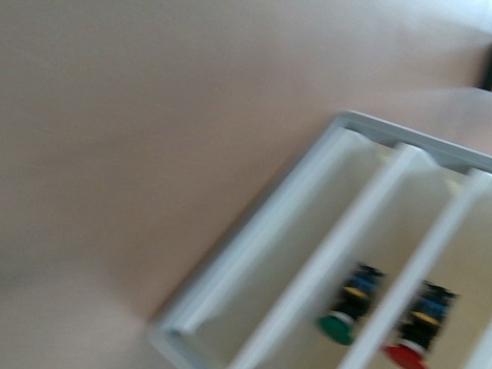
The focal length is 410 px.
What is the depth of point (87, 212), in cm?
24.6
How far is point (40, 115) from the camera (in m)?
0.200
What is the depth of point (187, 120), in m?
0.270
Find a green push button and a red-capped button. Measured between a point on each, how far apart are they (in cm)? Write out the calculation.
Green push button: pixel (370, 292), depth ≈ 37.9 cm
Red-capped button: pixel (415, 334), depth ≈ 34.8 cm
Gap across the image ≈ 4.4 cm
Depth gap = 37.9 - 34.8 = 3.1 cm
Total distance = √(gap across the image² + depth gap²) = √(4.4² + 3.1²) = 5.4 cm
